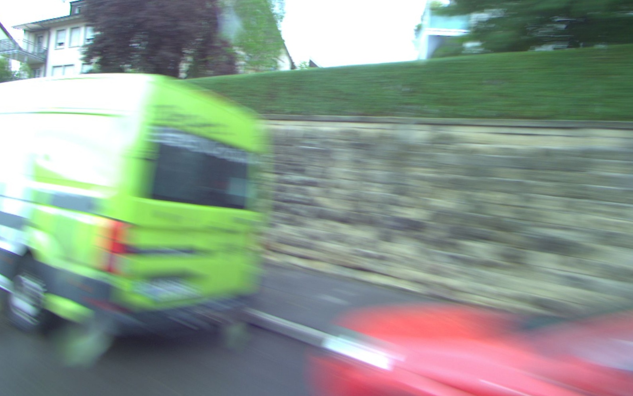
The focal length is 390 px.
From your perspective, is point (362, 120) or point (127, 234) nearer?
point (127, 234)

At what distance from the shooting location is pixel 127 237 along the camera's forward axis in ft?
10.5

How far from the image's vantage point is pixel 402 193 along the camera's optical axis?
279 inches

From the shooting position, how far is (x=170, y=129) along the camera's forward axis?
3528mm

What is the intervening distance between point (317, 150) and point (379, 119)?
143cm

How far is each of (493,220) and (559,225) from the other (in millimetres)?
887

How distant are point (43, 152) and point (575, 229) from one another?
6.80 meters

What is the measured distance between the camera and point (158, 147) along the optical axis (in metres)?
3.39

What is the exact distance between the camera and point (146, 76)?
3.39 meters

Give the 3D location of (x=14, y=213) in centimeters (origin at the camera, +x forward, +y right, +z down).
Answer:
(388, -302, 15)

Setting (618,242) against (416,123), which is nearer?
(618,242)

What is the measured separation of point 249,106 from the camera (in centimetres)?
977

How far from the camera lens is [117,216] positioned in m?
3.18

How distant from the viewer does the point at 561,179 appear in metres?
5.92

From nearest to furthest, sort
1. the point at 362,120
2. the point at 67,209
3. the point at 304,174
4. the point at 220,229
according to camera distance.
the point at 67,209
the point at 220,229
the point at 362,120
the point at 304,174

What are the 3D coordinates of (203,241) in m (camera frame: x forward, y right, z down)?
(3.85, -1.12, 0.41)

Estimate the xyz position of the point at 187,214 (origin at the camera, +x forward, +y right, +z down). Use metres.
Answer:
(3.66, -1.21, 0.15)

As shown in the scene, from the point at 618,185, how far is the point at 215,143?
18.3 feet

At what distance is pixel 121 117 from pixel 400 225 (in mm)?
4968

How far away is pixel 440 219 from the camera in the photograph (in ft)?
22.0

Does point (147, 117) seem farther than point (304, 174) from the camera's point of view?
No

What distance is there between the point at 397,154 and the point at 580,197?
2906 millimetres

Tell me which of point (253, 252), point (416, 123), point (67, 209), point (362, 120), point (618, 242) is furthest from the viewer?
point (362, 120)
